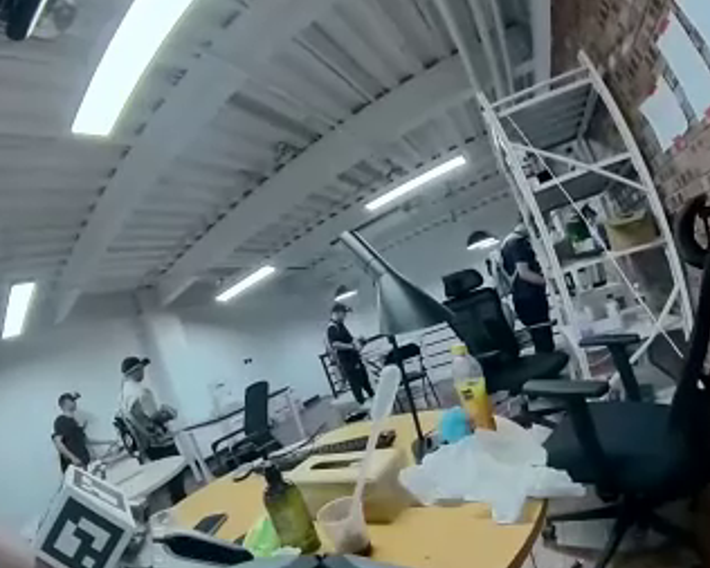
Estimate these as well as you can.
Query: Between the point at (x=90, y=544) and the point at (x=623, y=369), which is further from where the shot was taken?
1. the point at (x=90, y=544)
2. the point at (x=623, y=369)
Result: 2.
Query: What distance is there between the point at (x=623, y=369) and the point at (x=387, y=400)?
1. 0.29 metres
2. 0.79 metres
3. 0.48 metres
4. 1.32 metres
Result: 4.
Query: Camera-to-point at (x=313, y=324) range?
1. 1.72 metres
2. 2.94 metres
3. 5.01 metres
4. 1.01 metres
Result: 3.
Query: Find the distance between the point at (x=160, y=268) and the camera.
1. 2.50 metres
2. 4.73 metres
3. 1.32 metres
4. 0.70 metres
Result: 2.
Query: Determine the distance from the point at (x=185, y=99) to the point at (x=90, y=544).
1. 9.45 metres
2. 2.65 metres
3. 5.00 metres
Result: 2.
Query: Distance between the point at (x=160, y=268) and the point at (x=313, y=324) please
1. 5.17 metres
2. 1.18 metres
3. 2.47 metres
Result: 3.
